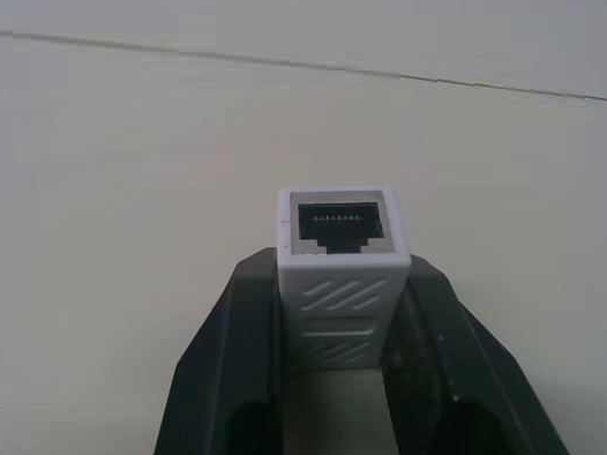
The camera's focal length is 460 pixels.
pixel <375, 254> distance from viewpoint (centimetres): 7.1
straight-line distance pixel <375, 254> to the tiny white boxy coupler at pixel <343, 271> (centimetres): 0.6
deeper of pixel <358, 81> and the tiny white boxy coupler at pixel <343, 271>: pixel <358, 81>
